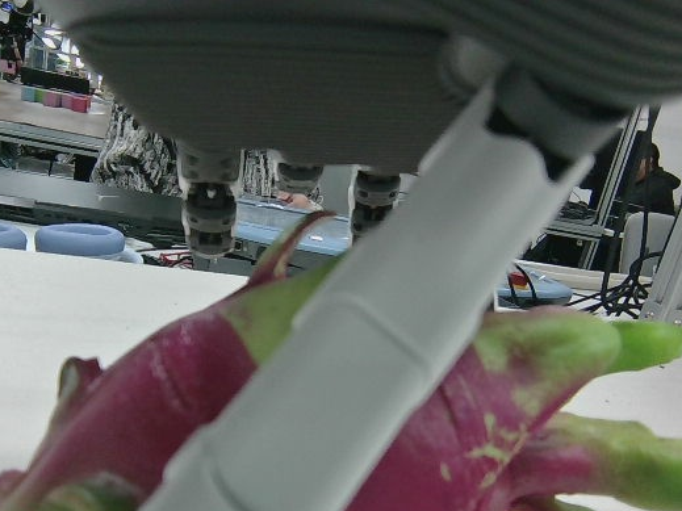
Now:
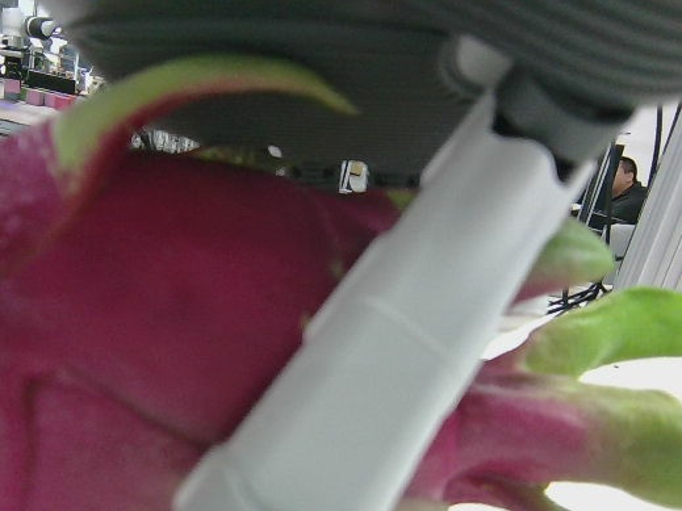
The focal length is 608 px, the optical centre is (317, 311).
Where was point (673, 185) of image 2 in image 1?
out of view
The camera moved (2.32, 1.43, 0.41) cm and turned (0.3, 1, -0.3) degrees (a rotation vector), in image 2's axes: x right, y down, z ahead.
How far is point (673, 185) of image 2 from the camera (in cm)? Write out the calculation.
In image 1: out of view, so can't triangulate
Estimated depth ≈ 58.4 cm
